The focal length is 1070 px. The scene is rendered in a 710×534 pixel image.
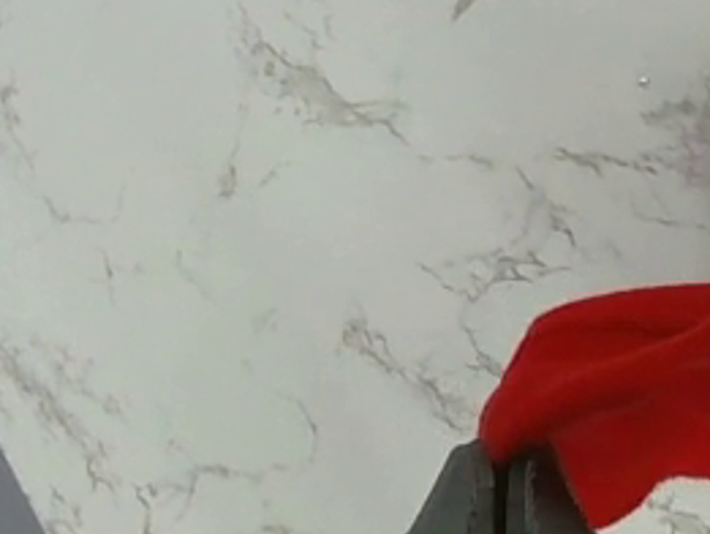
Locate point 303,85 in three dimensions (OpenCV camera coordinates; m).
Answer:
(-0.016, -0.059, 0.361)

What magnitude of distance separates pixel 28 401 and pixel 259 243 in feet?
0.486

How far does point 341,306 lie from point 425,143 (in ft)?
0.208

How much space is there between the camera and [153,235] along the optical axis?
410mm

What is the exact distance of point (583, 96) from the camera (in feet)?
0.987

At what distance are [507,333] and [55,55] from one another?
0.215m

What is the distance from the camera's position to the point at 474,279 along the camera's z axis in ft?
1.078

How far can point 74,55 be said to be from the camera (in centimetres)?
42.4

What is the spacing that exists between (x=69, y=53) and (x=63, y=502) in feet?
0.595

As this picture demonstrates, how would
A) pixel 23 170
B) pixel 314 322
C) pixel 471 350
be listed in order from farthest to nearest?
pixel 23 170 > pixel 314 322 > pixel 471 350

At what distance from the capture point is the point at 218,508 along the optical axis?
0.406 meters

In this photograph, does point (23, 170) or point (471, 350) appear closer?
point (471, 350)

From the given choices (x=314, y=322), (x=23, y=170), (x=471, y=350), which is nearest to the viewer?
(x=471, y=350)

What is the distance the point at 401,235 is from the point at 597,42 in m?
0.088

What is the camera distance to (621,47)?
0.959 feet

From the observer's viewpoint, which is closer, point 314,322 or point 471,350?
point 471,350

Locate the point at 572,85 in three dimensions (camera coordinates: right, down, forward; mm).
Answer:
(62, -52, 302)

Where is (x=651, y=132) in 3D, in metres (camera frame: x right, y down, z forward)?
(0.082, -0.037, 0.289)

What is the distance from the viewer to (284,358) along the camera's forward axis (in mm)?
378

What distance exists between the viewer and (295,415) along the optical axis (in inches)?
14.90

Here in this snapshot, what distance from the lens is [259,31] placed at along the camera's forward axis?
1.212ft

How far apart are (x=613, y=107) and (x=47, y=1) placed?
23.6cm
